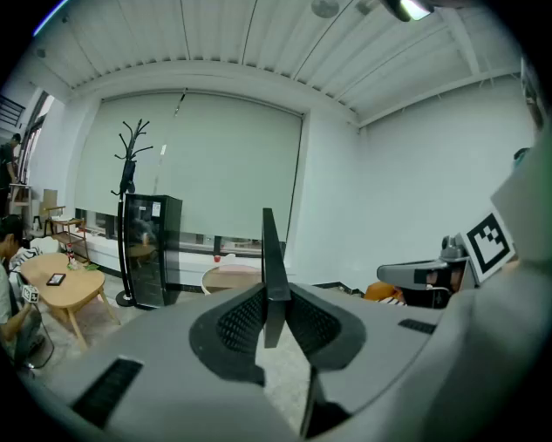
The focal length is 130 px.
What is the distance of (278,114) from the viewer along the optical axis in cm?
155.7

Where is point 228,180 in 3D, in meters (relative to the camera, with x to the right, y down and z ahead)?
(-0.569, -0.488, 1.477)

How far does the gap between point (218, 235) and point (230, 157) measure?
0.960 meters

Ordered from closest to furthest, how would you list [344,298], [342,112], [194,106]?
[344,298] < [194,106] < [342,112]

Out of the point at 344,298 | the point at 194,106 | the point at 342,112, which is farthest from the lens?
the point at 342,112

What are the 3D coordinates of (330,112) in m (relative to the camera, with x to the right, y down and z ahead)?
(0.820, -1.621, 1.548)

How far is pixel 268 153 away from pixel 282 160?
20.9 cm

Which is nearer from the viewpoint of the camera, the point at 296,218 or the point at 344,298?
the point at 344,298

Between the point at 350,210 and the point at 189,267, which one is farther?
the point at 350,210

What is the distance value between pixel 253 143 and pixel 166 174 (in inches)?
44.24

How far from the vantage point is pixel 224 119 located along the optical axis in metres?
1.363

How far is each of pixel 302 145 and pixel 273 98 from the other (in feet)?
2.562

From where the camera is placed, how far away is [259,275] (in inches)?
51.47

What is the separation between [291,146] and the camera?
1666 millimetres

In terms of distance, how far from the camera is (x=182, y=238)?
156.9 centimetres

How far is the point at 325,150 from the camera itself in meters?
1.605

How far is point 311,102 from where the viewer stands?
4.668 ft

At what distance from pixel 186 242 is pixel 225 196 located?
864 millimetres

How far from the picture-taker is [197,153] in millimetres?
1331

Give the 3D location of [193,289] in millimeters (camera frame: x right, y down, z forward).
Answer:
(-963, 797, 1293)

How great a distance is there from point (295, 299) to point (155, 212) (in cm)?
116.1

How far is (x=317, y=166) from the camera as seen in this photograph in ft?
5.207
